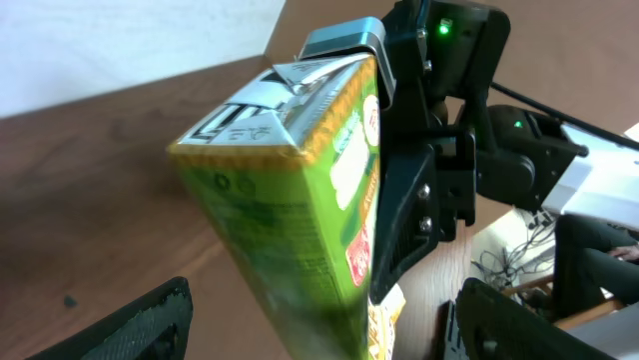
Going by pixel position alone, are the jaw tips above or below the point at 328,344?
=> above
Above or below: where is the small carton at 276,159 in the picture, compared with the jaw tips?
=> above
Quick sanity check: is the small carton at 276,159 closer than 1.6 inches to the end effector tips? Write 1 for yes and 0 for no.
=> 0
